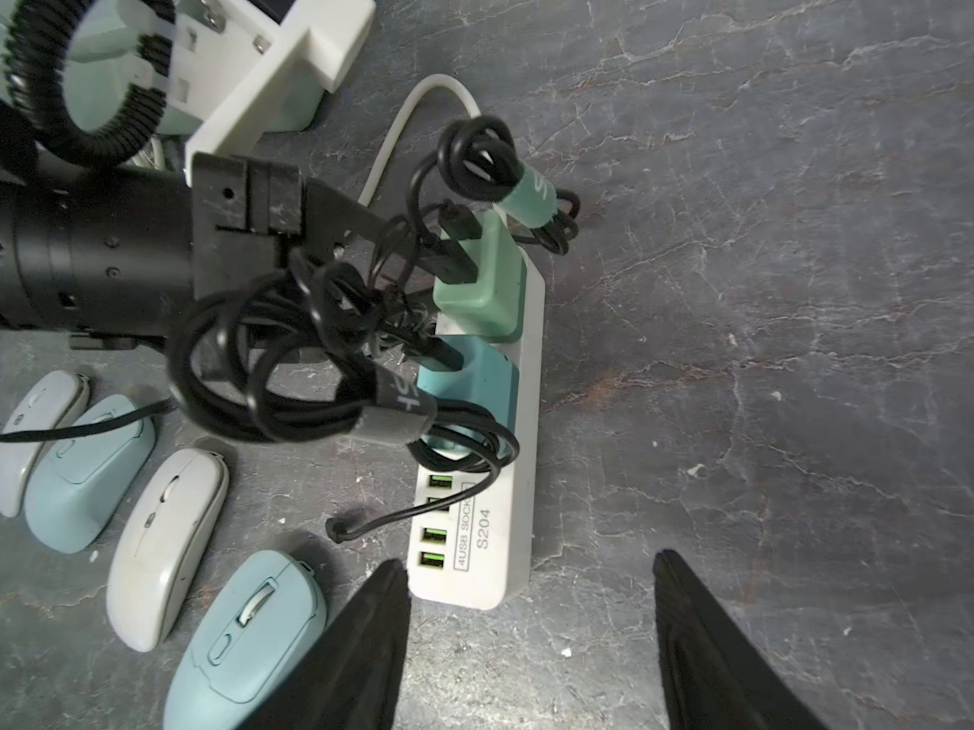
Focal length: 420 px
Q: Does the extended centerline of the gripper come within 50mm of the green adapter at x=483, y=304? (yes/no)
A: Yes
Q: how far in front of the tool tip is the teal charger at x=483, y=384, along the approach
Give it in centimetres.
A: Close to 7.1cm.
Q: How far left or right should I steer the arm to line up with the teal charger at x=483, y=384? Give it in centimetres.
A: My estimate is 1.7cm left.
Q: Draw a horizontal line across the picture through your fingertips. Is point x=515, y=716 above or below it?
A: Point x=515, y=716 appears below the fingertips in the picture.
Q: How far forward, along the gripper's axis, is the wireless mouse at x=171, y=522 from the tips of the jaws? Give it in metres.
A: The wireless mouse at x=171, y=522: 0.119m.
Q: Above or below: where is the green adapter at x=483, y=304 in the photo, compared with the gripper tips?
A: In the photo, the green adapter at x=483, y=304 is above the gripper tips.
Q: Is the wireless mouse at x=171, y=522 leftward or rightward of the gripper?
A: From what I can see, left.
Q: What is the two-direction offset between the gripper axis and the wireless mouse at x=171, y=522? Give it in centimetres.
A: Go 21.6cm left and 10.8cm down.
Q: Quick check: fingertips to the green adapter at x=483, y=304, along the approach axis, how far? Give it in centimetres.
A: Around 8.7cm forward.
